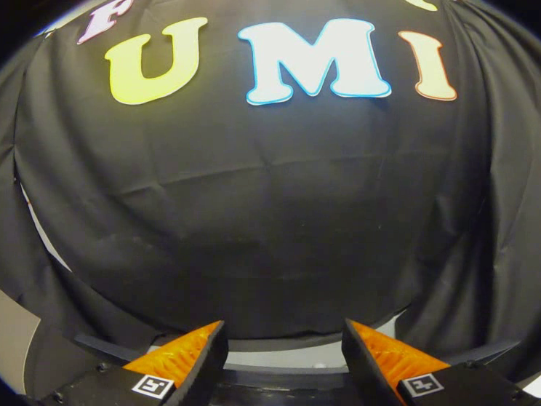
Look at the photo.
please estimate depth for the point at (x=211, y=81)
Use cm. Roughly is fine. 55 cm.
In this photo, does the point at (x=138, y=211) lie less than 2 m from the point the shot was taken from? Yes.
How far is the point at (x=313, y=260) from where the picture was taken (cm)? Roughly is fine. 76 cm.
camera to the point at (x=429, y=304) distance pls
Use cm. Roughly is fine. 70 cm.
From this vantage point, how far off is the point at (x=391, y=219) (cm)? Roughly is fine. 71 cm.
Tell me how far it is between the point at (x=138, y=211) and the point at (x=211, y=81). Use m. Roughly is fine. 0.49 m.
